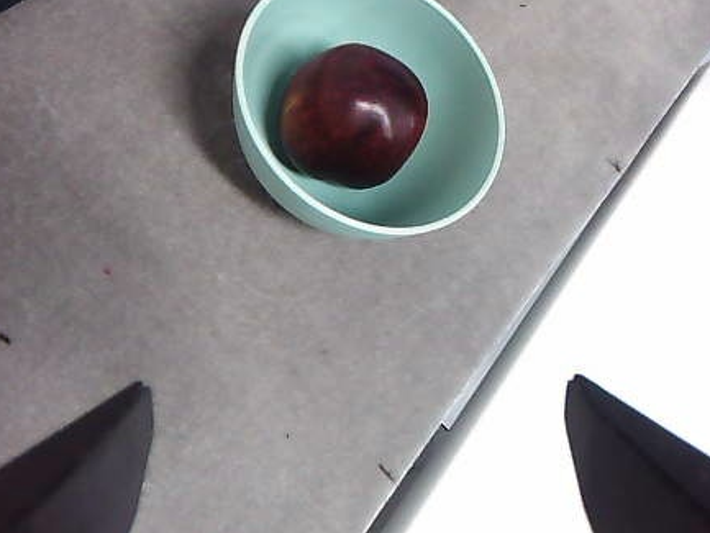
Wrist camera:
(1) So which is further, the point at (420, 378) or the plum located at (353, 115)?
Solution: the point at (420, 378)
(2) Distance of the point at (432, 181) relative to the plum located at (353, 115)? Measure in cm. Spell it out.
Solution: six centimetres
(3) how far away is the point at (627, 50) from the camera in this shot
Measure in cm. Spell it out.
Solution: forty-five centimetres
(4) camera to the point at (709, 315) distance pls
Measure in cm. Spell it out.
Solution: forty-one centimetres
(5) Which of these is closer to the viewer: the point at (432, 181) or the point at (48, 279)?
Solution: the point at (48, 279)
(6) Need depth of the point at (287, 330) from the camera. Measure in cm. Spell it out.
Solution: thirty-two centimetres
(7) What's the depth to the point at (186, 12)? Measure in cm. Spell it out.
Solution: thirty-four centimetres
